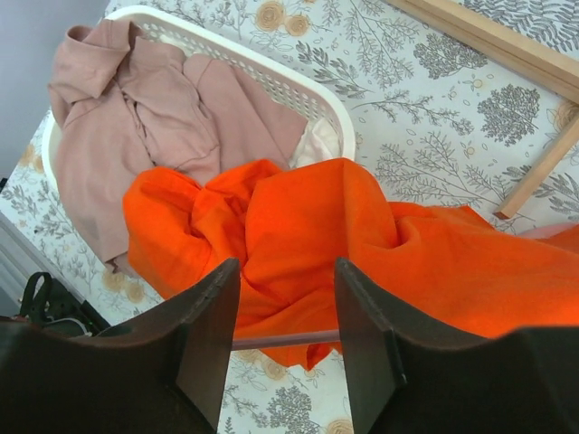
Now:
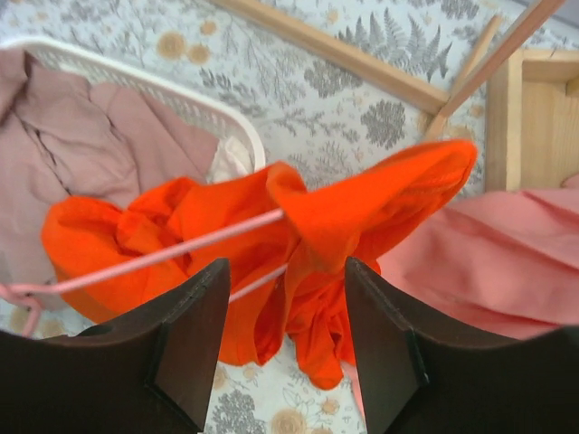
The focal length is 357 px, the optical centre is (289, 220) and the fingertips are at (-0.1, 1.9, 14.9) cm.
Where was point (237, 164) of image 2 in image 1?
[323, 150]
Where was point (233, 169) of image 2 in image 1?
[319, 155]
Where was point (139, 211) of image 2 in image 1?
[216, 190]
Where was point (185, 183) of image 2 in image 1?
[265, 166]
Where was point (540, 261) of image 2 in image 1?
out of view
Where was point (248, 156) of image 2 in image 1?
[337, 142]
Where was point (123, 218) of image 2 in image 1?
[200, 196]
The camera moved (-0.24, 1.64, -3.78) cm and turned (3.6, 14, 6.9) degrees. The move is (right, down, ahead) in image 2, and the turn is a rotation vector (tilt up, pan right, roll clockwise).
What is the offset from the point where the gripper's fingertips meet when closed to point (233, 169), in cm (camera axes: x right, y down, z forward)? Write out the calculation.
Same point in image 1: (319, 155)
Lens distortion: small
Without the rotation = (319, 155) rotated by (-3.6, -14, -6.9) degrees = (225, 180)
Parallax in y = 180 − 169 = 11 px
Pixels from centre = 180 − 220 = -40 px
Depth = (focal length × move down − pixels from centre × move ahead) / parallax = (357 × 1.64 − (-40) × (-3.78)) / 11 = (585.48 − 151.2) / 11 = 434.28 / 11 = 39.5 cm
Right of the camera = (x − centre x) × depth / focal length = (233 − 289) × 39.5 / 357 = -6.2 cm
Down from the camera = (y − centre y) × depth / focal length = (169 − 220) × 39.5 / 357 = -5.6 cm
Offset = (right, down, depth) − fingertips = (-6.2, -5.6, 39.5) − (-0.1, 1.9, 14.9) = (-6.1, -7.5, 24.6) cm
Between the fingers? no
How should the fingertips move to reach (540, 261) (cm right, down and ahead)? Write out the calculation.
Same point in image 1: out of view, so can't triangulate
Estimated depth ≈ 30.2 cm
Right of the camera ≈ 21.5 cm
Down from the camera ≈ 3.5 cm
Offset = (right, down, depth) − fingertips = (21.5, 3.5, 30.2) − (-0.1, 1.9, 14.9) = (21.6, 1.6, 15.3) cm
Between the fingers? no
